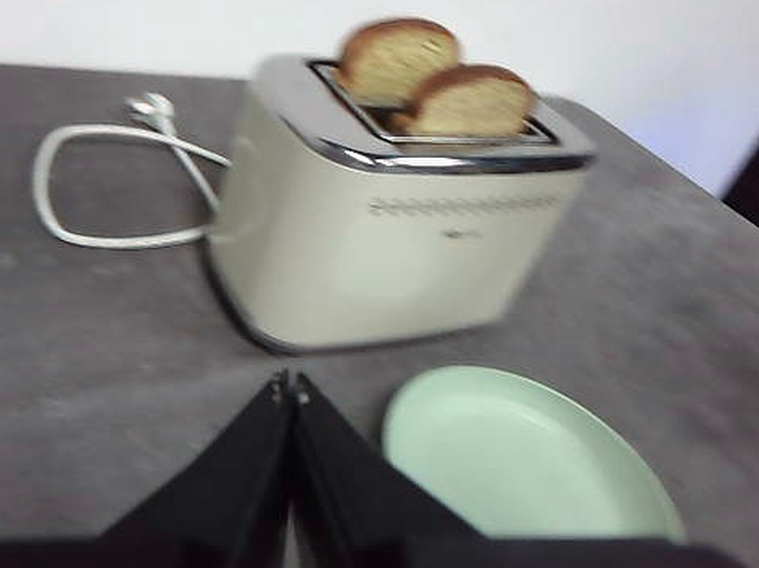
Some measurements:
> Edge to edge, how wide is the bread?
Something like 0.048 m.
> Depth reading at the plate?
0.508 m.
> How much distance separates the camera from the bread?
The bread sits about 0.468 m away.
